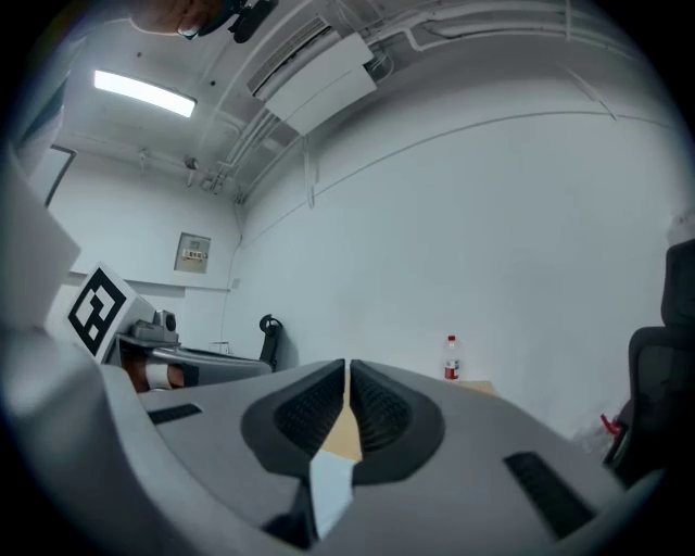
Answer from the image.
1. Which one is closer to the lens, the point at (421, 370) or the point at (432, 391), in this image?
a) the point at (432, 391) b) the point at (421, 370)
a
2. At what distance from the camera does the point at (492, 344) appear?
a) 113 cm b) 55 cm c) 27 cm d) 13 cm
b
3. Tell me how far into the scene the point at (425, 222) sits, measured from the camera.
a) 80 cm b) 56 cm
a
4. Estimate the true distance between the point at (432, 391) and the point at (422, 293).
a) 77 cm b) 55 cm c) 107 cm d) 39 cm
a
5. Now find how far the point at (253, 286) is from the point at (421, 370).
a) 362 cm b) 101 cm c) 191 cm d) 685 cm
c
